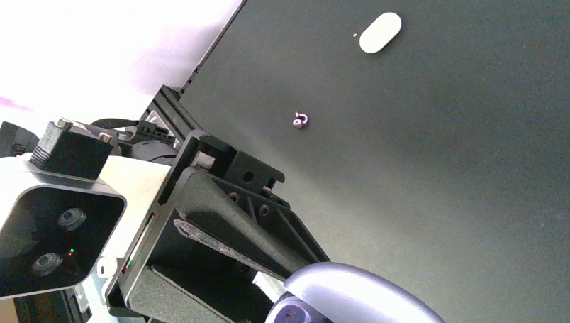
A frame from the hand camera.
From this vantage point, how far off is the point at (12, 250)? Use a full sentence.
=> Relative to the camera, the point at (12, 250) sits at a depth of 4 inches.
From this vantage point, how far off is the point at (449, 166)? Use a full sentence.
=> Relative to the camera, the point at (449, 166) sits at a depth of 16 inches.
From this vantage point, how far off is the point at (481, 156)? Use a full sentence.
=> Relative to the camera, the point at (481, 156) sits at a depth of 15 inches.
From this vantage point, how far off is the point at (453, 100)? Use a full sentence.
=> Relative to the camera, the point at (453, 100) sits at a depth of 16 inches.
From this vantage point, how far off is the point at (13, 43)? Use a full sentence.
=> Relative to the camera, the point at (13, 43) sits at a depth of 20 inches.
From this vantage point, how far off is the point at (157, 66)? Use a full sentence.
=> Relative to the camera, the point at (157, 66) sits at a depth of 27 inches.
